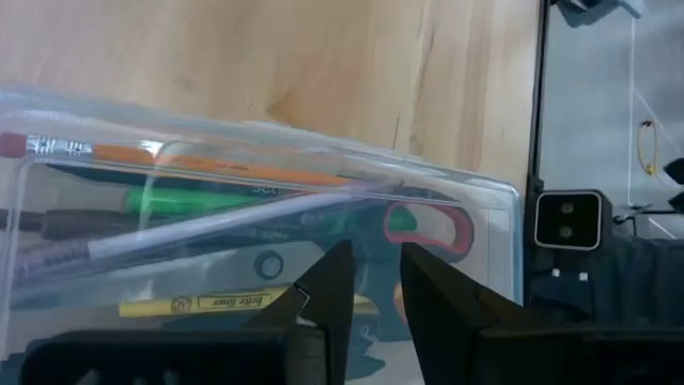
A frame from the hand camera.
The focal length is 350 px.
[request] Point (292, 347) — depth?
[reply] 3.5 cm
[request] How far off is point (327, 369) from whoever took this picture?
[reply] 5.3 cm
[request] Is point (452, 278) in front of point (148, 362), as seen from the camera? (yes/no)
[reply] No
